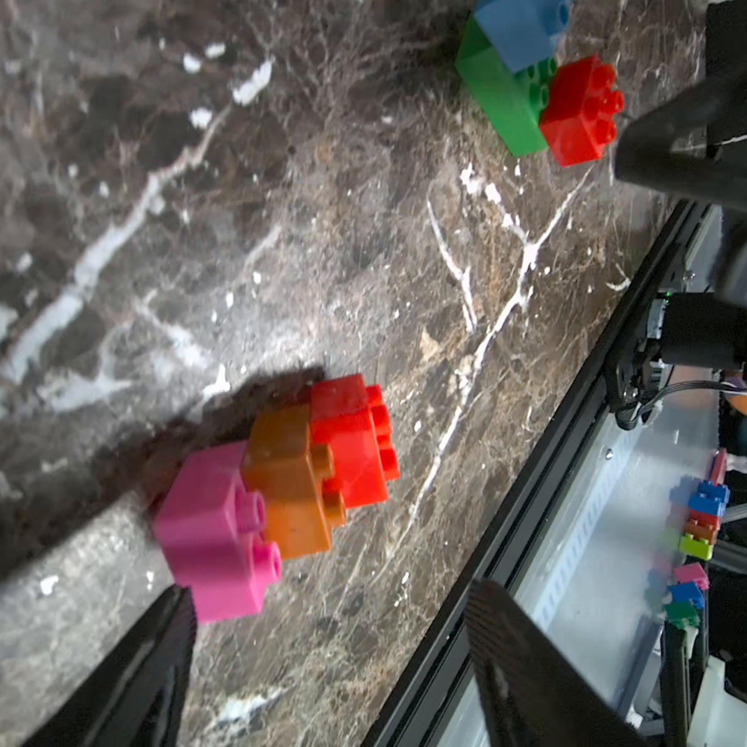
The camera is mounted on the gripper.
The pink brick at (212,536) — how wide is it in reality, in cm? Probably around 2.6 cm.
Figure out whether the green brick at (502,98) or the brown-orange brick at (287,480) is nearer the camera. That would be the brown-orange brick.
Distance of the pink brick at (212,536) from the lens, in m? 0.103 m or so.
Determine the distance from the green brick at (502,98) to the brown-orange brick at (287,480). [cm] I get 19.3 cm.
